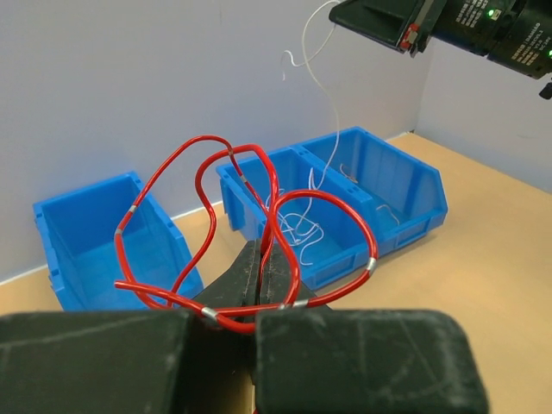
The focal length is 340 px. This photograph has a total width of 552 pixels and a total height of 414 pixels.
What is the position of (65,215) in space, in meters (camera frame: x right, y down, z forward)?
(-0.325, 0.005, 0.512)

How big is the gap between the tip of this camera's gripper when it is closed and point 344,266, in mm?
347

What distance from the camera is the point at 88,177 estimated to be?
0.52m

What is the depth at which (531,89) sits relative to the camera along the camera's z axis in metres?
0.66

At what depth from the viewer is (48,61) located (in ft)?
1.38

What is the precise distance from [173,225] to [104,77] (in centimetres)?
22.9

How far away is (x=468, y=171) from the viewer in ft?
2.41

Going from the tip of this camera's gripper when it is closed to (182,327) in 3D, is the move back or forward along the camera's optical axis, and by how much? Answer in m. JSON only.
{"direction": "back", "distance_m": 0.113}

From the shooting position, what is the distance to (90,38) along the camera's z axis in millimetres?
431

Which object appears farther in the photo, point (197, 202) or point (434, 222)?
point (197, 202)

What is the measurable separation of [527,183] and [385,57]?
40.7 centimetres

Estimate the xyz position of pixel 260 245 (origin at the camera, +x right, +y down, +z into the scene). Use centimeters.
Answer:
(-0.7, 1.3, 13.6)

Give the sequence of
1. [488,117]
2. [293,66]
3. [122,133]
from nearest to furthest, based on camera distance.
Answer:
[122,133] → [293,66] → [488,117]

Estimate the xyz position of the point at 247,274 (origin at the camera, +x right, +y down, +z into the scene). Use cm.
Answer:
(-1.0, 1.9, 10.3)

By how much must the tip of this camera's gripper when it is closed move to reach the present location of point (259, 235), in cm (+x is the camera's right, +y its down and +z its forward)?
(-2.2, 1.9, 34.4)

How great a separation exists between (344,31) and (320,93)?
0.12 meters

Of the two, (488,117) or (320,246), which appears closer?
(320,246)

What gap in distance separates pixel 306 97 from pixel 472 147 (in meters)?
0.43

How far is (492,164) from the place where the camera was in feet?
2.53

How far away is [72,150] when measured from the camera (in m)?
0.49

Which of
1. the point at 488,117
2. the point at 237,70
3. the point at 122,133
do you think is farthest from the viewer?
the point at 488,117

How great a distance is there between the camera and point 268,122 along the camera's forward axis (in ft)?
2.13

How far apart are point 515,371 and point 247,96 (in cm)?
55.3

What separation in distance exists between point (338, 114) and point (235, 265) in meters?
0.68

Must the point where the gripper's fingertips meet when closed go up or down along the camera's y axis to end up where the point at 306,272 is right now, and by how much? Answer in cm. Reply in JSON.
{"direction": "down", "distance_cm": 6.5}

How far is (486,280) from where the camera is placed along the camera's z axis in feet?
1.64

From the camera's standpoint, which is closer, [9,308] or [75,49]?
[75,49]
